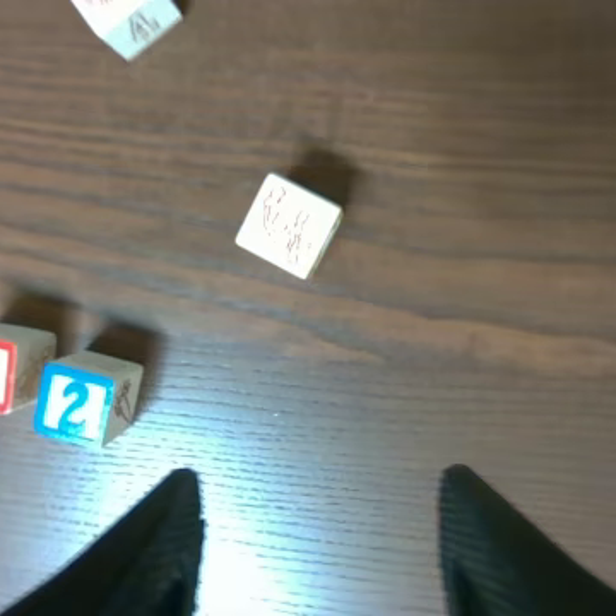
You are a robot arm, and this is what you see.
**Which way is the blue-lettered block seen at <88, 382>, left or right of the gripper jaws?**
left

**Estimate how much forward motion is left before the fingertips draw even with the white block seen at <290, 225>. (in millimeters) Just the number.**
127

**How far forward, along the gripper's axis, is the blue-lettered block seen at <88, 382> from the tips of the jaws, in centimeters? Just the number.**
11.2

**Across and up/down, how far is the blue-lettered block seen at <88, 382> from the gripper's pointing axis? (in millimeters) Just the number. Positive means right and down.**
-89, 46

